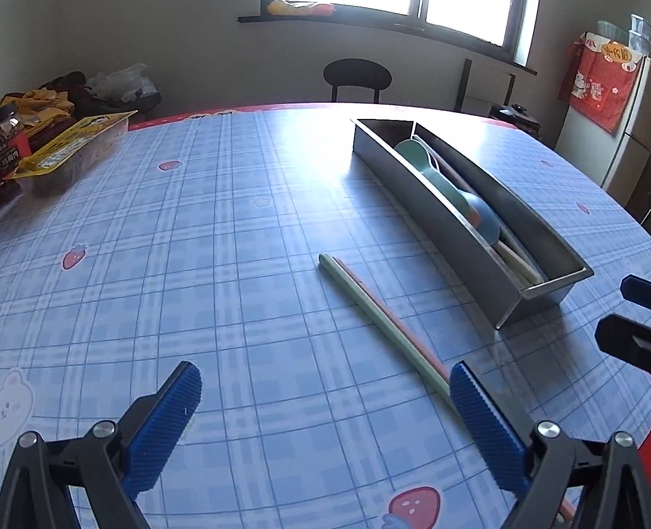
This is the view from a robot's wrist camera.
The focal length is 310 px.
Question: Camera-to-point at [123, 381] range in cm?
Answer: 13.4 centimetres from the camera.

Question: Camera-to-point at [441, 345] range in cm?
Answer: 16.8 centimetres from the camera.

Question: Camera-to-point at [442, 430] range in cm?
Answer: 13.1 centimetres from the camera.

